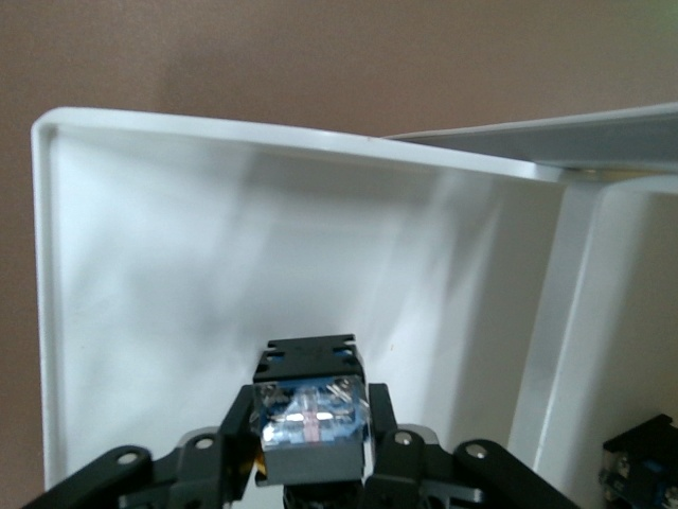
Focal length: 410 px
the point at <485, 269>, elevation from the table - 7.3 centimetres.
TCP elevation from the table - 9.6 centimetres.
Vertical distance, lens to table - 23.7 centimetres.
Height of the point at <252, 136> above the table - 12.3 centimetres.
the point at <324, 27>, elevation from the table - 0.0 centimetres.
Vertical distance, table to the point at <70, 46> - 0.0 centimetres.
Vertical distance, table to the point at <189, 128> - 12.2 centimetres.
